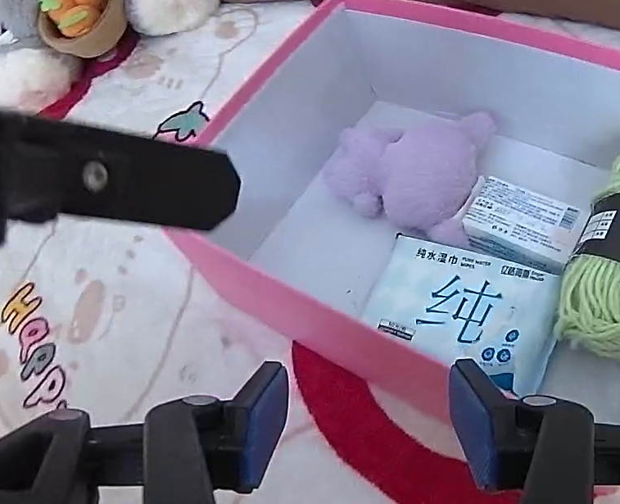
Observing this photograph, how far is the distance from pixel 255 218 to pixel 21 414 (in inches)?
8.82

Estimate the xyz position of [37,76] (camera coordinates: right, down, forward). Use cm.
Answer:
(-28.4, -17.7, 56.7)

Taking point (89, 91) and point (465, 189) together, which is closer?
point (465, 189)

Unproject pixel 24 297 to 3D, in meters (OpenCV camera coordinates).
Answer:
(-0.238, 0.038, 0.468)

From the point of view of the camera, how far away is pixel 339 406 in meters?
0.35

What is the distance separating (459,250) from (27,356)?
0.33m

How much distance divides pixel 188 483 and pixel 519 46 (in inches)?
12.90

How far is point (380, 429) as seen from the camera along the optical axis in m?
0.33

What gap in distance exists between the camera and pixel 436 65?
1.268 ft

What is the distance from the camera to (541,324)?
0.993 feet

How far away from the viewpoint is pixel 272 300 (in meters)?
0.32

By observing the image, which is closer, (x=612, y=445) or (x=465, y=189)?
(x=612, y=445)

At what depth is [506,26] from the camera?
0.33 m

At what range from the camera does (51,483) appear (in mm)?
70

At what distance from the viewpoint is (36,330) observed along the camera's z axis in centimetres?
44.3

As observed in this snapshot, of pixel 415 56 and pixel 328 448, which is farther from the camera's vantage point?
pixel 415 56

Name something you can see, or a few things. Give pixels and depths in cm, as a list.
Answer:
- open pink box [289,294]: 28.9 cm
- small white-and-blue carton [523,216]: 34.9 cm
- purple plush [412,163]: 37.6 cm

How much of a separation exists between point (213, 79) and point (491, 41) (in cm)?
29.6
